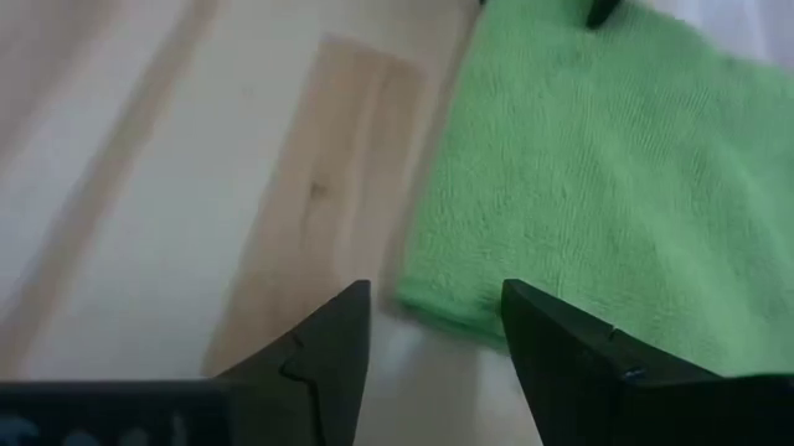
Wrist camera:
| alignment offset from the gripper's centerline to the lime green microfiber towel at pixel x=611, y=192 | Right: 2.5 inches, up: 0.7 inches. |
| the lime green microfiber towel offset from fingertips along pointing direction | 1.6 inches. |
